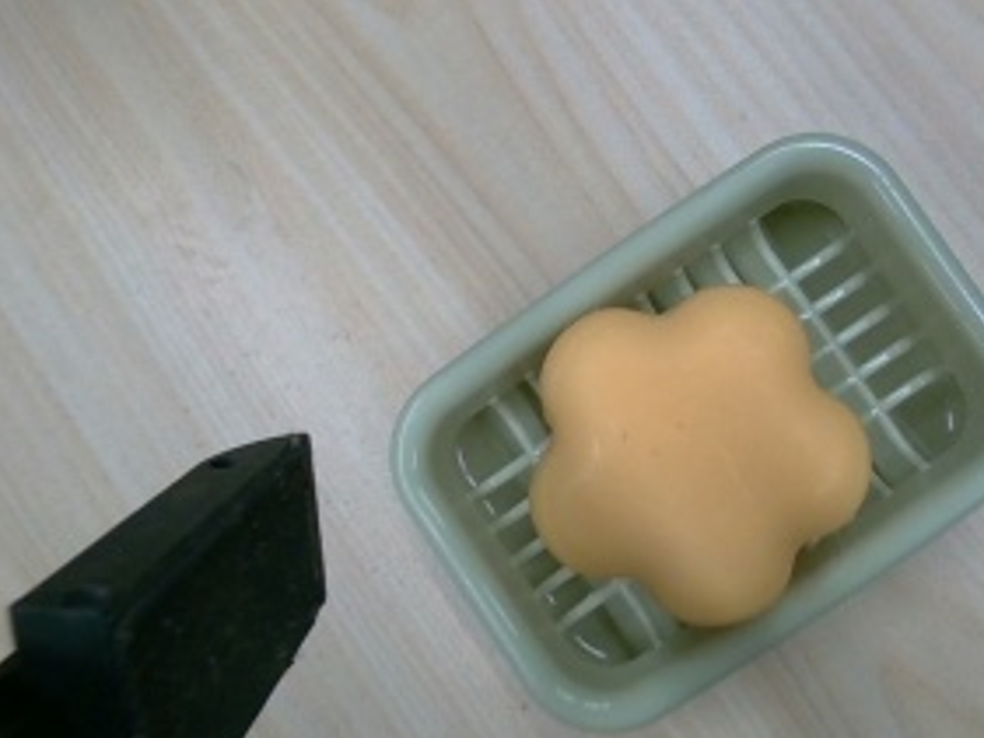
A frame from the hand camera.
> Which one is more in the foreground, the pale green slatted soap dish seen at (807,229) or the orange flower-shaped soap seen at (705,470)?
Pretty sure it's the orange flower-shaped soap.
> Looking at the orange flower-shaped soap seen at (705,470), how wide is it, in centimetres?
Just about 5.7 centimetres.
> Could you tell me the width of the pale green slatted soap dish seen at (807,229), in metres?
Probably around 0.086 metres.
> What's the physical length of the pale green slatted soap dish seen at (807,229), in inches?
Somewhere around 4.8 inches.
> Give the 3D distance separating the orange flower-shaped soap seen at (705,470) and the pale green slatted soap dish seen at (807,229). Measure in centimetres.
Just about 6.9 centimetres.
